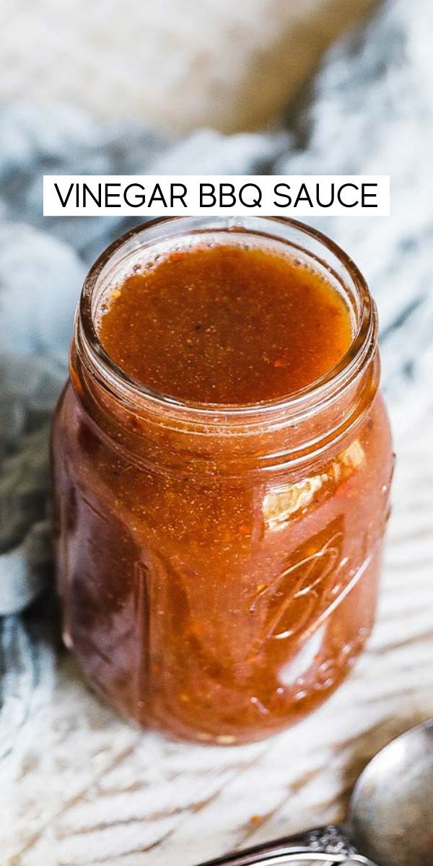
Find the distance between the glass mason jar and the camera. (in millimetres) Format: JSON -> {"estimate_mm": 403}
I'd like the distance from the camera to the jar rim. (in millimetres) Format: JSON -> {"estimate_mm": 386}
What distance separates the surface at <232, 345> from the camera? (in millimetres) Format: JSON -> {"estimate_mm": 413}
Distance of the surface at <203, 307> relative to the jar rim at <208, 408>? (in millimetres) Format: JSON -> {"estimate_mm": 44}
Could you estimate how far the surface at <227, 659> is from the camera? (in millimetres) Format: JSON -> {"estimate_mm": 435}
